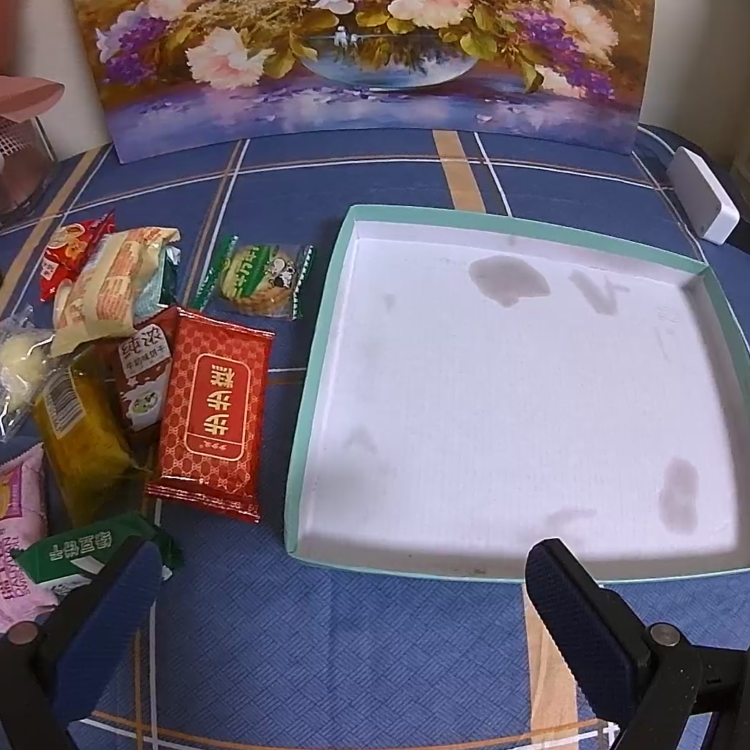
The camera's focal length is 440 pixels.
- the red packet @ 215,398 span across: 0.05 meters
